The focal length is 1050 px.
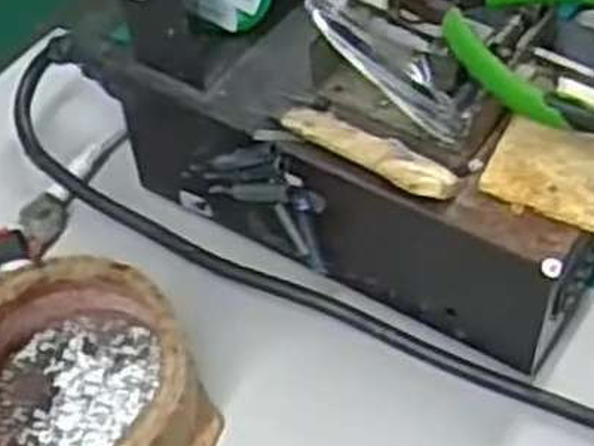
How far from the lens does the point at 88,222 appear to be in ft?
1.438

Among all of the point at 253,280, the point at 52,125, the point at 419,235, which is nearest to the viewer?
the point at 419,235

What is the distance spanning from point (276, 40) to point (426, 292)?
0.359 feet

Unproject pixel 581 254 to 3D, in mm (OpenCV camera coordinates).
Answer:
(98, 11, 355)

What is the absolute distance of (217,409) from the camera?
0.386 meters

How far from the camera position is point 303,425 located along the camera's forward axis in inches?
14.97

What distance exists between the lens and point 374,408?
0.380 m

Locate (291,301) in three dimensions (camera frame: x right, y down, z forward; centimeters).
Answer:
(-0.2, 3.0, 40.8)

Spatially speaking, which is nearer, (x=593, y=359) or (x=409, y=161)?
(x=409, y=161)

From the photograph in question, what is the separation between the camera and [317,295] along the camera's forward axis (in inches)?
16.02

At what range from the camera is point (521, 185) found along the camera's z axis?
1.105 ft

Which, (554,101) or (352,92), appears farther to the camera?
(352,92)

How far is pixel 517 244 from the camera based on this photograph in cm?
33.0

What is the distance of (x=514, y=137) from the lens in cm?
35.0

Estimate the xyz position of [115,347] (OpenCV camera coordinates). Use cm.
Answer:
(-6.8, 4.7, 39.8)

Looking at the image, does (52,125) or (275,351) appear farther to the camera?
(52,125)

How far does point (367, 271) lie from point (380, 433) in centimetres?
5.9

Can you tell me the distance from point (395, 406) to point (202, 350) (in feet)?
0.258

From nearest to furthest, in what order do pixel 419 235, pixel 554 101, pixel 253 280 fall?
pixel 554 101, pixel 419 235, pixel 253 280

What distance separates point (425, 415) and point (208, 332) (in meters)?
0.091

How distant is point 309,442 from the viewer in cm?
37.7

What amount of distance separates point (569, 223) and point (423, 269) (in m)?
0.063

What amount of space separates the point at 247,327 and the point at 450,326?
8.0 cm
